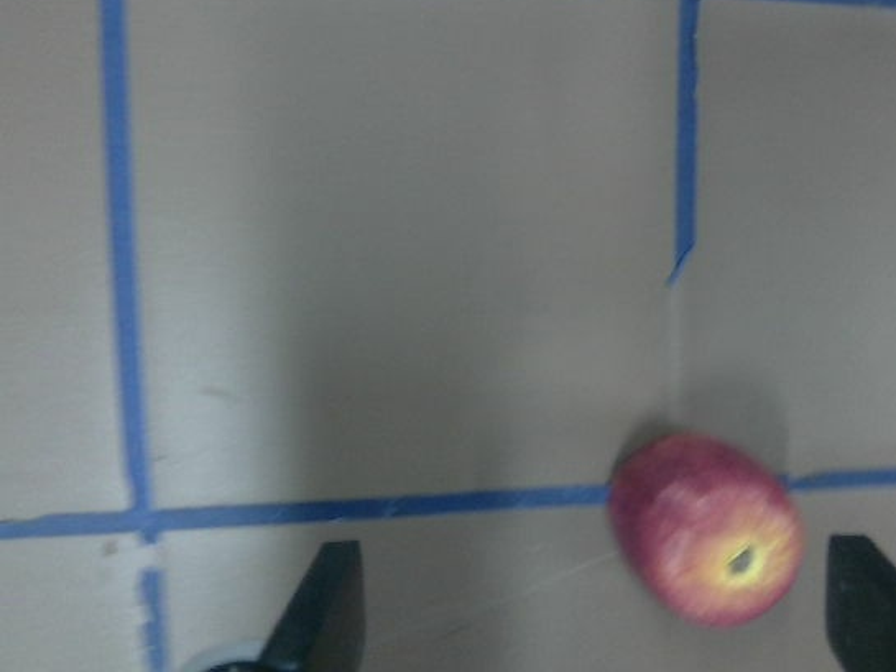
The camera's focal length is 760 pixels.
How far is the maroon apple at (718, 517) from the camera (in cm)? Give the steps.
True size ≈ 7.0 cm
Edges: (640, 575), (774, 477)
Size in pixels = sqrt((774 - 640)^2 + (575 - 477)^2) = 166 px
Depth = focal length * true size / size in pixels = 760 * 7.0 / 166 = 32.0 cm
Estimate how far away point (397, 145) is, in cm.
33.0
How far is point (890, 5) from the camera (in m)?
0.361
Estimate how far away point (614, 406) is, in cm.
35.5
